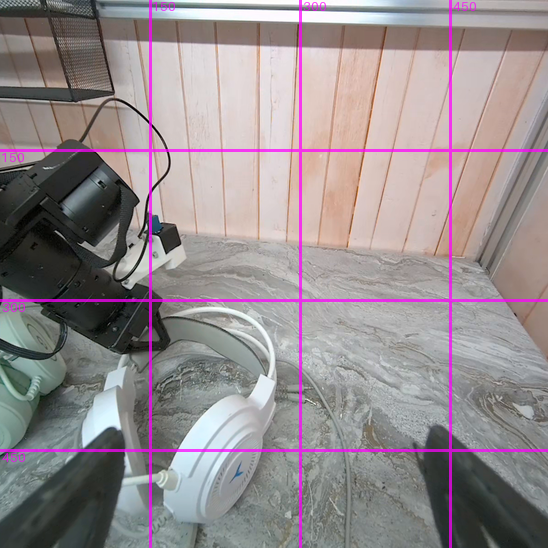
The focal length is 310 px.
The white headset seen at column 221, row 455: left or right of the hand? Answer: Measured against the claw, the white headset seen at column 221, row 455 lies left.
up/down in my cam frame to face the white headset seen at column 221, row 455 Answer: Judging by the wrist camera, the tool tip reaches alignment with the white headset seen at column 221, row 455 by moving down.
